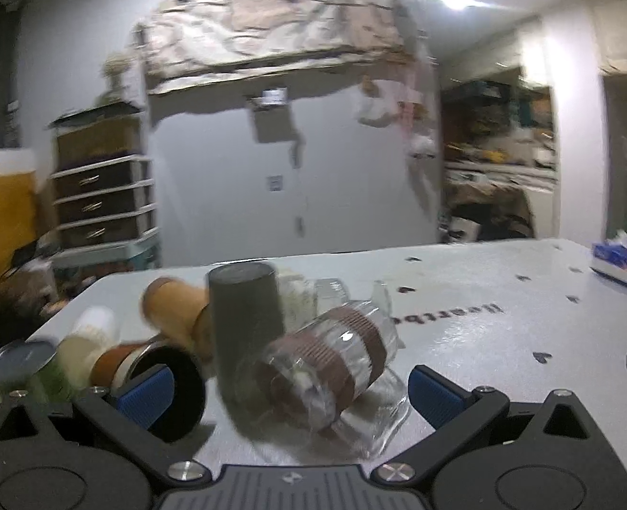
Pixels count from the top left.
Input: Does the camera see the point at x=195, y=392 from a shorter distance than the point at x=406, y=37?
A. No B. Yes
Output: B.
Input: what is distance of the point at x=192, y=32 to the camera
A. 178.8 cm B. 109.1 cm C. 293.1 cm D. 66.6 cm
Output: B.
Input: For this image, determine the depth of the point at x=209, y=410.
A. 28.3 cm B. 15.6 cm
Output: A.
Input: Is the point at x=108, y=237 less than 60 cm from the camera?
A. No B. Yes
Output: A.
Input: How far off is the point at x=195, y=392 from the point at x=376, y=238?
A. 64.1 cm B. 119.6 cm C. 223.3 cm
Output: B.
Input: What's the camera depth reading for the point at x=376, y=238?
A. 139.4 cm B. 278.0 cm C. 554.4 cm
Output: A.
